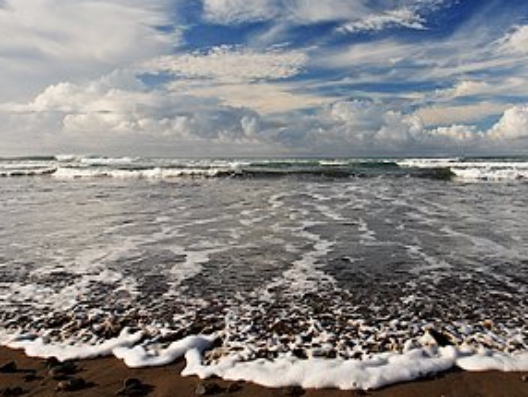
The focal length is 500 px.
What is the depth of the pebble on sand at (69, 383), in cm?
481.4
